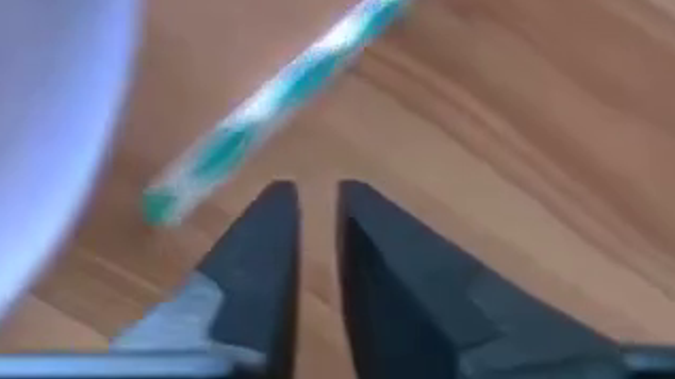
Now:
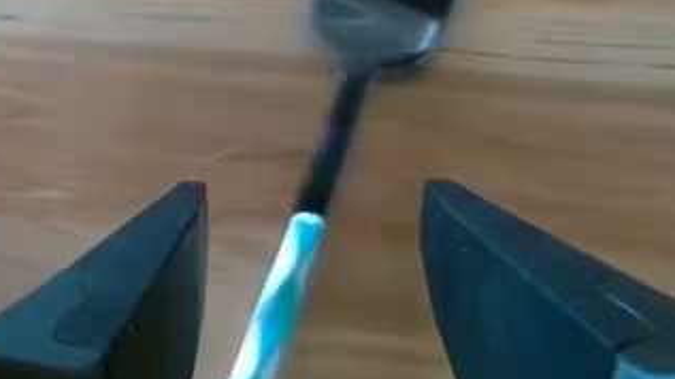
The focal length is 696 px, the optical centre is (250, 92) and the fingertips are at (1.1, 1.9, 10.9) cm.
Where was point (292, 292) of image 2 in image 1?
[390, 10]
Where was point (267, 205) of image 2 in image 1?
out of view
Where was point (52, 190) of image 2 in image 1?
out of view
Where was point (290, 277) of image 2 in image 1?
out of view
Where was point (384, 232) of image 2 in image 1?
[457, 7]
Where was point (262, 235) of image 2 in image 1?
out of view
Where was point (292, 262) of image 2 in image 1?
out of view
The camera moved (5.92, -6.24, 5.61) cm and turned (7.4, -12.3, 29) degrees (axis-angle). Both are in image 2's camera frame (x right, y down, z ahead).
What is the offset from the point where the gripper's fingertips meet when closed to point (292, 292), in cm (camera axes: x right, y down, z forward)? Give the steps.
In image 1: (390, 10)
Lens distortion: small
With the camera's turn undone = (390, 10) rotated by (-7.4, 12.3, -29) degrees = (506, -4)
Shift in y = -4 - 292 = -296 px
Pixels from centre = -4 - 92 = -96 px
Depth = (focal length · move down - pixels from centre · move ahead) / shift = (696 · (-6.24) - (-96) · 5.61) / (-296) = (-4343.04 - (-538.56)) / (-296) = -3804.48 / (-296) = 12.9 cm
Right of the camera = (x - centre x) · depth / focal length = (292 - 250) · 12.9 / 696 = 0.8 cm
Down from the camera = (y - centre y) · depth / focal length = (292 - 92) · 12.9 / 696 = 3.7 cm
From the fingertips = (right, down, depth) - fingertips = (0.8, 3.7, 12.9) - (1.1, 1.9, 10.9) = (-0.3, 1.8, 2.0) cm
Between the fingers? no
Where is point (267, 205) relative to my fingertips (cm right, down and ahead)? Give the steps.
In image 1: out of view, so can't triangulate
Estimated depth ≈ 13.2 cm
Right of the camera = (x - centre x) · depth / focal length = (267 - 250) · 13.2 / 696 = 0.3 cm
Down from the camera = (y - centre y) · depth / focal length = (205 - 92) · 13.2 / 696 = 2.1 cm
From the fingertips = (right, down, depth) - fingertips = (0.3, 2.1, 13.2) - (1.1, 1.9, 10.9) = (-0.8, 0.2, 2.3) cm
Between the fingers? no
